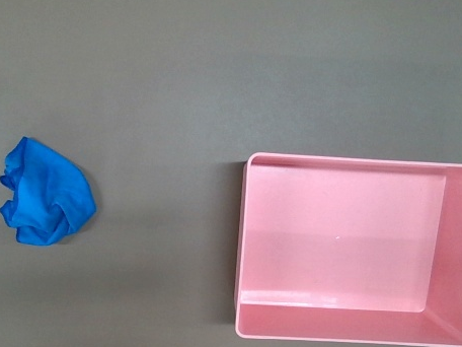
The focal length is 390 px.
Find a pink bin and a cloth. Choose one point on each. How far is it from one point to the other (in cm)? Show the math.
Pink bin: at (360, 250), depth ~ 59.4 cm
Cloth: at (52, 204), depth ~ 54.6 cm
Gap in the image plane ~ 45.6 cm
Depth gap = 59.4 - 54.6 = 4.8 cm
Distance = sqrt(gap in the image plane**2 + depth gap**2) = sqrt(45.6**2 + 4.8**2) = 45.9 cm
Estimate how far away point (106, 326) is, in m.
0.627
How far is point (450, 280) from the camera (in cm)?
56.1
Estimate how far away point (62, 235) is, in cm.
57.4
